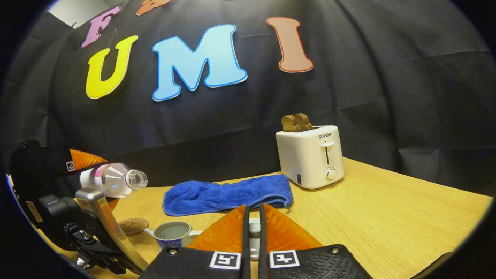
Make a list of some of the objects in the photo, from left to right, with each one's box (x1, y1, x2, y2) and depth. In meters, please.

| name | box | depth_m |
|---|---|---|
| brown oval object | [119, 218, 149, 236] | 0.254 |
| cup | [144, 222, 203, 249] | 0.185 |
| blue letter M | [152, 24, 247, 101] | 0.593 |
| blue towel | [163, 175, 293, 216] | 0.400 |
| white toaster | [276, 125, 344, 189] | 0.372 |
| brown oval object | [281, 115, 300, 132] | 0.478 |
| brown oval object | [294, 113, 312, 131] | 0.466 |

